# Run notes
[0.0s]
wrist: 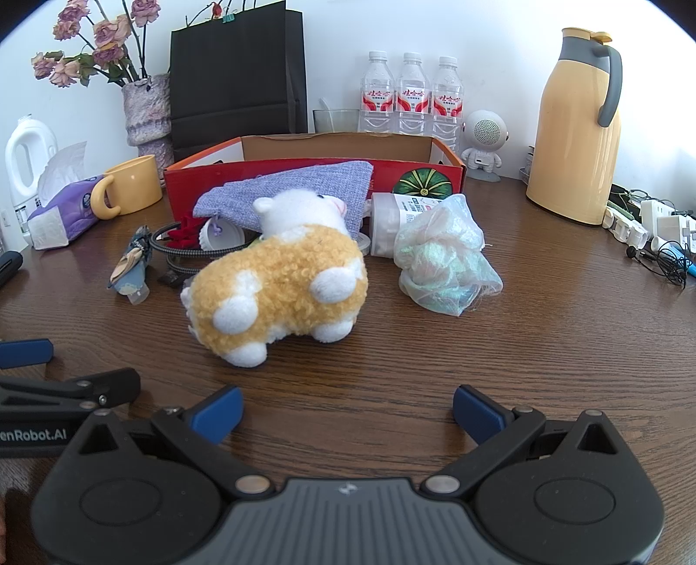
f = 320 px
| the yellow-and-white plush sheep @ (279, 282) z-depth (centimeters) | 15.7 |
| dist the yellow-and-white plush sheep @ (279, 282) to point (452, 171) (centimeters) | 21.4 |
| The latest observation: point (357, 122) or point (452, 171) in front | point (452, 171) |
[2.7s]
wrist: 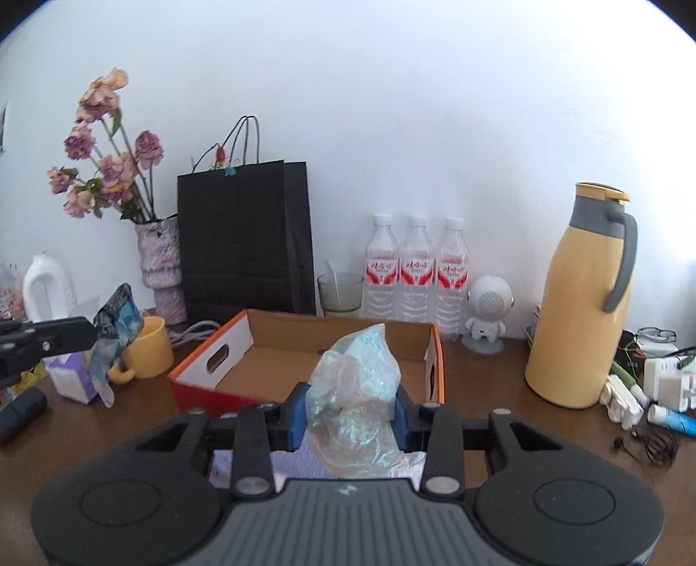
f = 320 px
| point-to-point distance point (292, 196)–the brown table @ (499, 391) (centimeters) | 45.7 |
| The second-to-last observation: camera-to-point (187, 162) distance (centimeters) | 34.5 |
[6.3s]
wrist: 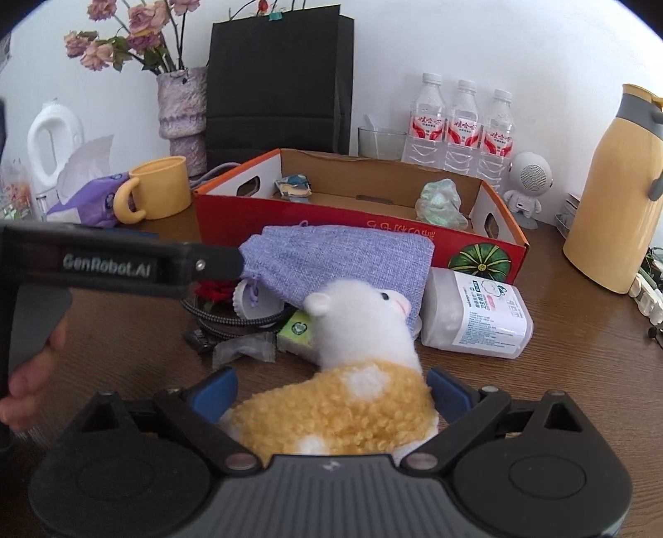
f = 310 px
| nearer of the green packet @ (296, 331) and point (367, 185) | green packet @ (296, 331) |
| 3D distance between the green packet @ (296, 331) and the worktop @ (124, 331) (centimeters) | 15.7 |
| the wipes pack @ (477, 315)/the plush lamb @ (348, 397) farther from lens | wipes pack |
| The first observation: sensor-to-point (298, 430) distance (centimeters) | 14.5 |
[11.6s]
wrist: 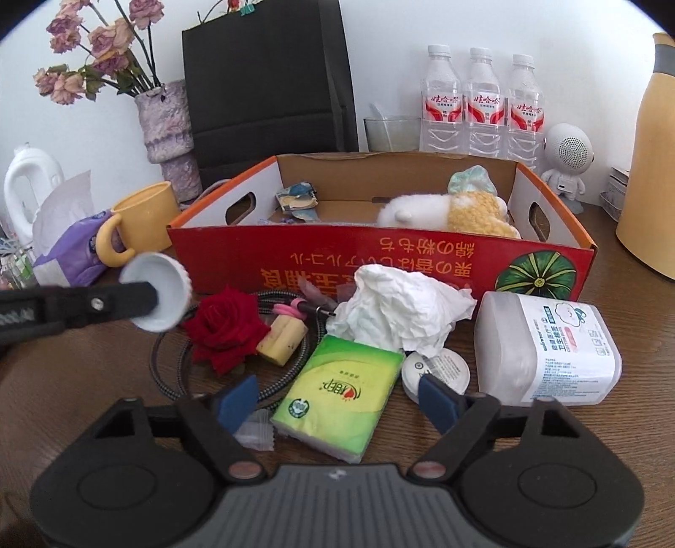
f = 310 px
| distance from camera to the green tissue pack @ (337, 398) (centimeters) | 15.5 |
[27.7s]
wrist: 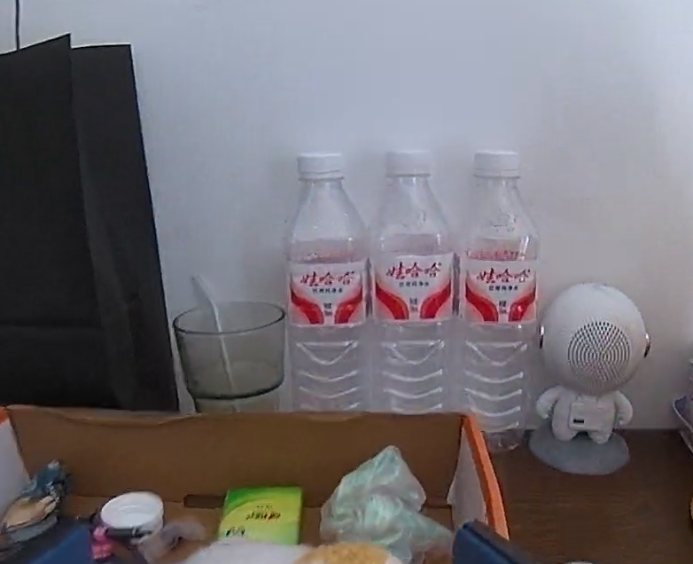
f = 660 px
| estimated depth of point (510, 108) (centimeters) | 48.1 |
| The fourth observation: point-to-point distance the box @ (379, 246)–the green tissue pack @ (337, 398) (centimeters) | 9.6 |
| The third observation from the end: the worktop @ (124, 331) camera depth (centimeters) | 22.3 |
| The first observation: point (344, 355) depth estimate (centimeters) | 18.3 |
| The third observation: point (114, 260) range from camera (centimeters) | 10.1 |
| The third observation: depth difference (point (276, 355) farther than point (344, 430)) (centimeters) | 10.5 |
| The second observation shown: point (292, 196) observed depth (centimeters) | 51.5 |
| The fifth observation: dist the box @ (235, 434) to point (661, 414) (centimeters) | 36.8 |
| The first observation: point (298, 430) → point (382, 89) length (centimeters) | 55.6 |
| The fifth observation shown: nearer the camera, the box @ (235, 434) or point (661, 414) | box @ (235, 434) |
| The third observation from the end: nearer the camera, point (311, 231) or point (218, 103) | point (311, 231) |
